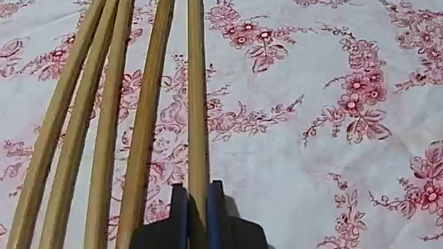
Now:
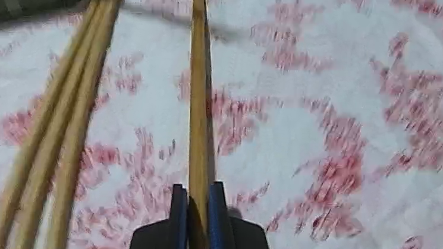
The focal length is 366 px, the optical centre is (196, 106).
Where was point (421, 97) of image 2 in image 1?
[428, 28]
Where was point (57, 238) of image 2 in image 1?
[104, 159]
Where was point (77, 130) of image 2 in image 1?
[116, 59]
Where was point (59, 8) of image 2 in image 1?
out of view
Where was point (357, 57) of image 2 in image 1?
out of view
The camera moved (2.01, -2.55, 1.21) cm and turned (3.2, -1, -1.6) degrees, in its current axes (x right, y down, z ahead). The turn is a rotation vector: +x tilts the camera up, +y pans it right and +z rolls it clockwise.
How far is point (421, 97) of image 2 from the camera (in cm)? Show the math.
In image 1: (428, 28)
Lens distortion: too large to triangulate
Depth ≈ 16.0 cm
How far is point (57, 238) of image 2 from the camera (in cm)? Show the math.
In image 1: (104, 159)
Lens distortion: too large to triangulate
Depth ≈ 13.5 cm
